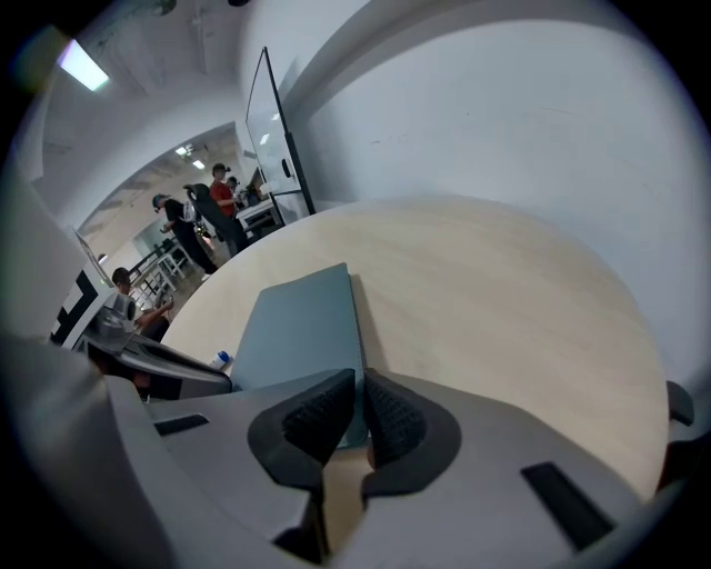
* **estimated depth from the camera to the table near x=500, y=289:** 168 millimeters
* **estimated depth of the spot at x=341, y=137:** 863 millimeters
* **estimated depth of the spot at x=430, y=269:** 227 millimeters
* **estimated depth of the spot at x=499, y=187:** 398 millimeters
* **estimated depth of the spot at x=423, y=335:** 152 millimeters
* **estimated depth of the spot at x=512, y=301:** 151 millimeters
